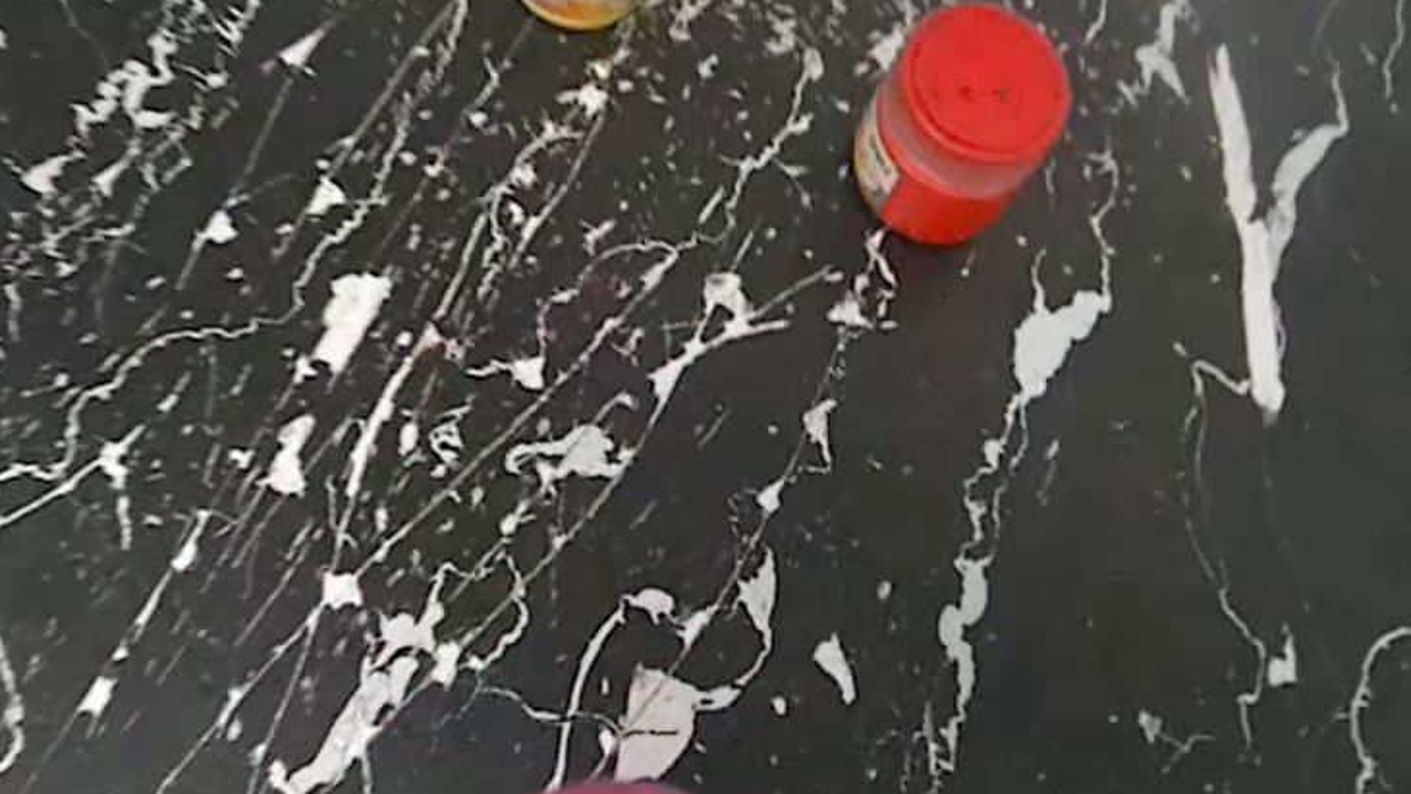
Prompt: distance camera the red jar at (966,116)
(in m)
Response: It's 0.244m away.

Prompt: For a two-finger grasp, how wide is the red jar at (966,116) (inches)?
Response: My estimate is 1.3in.

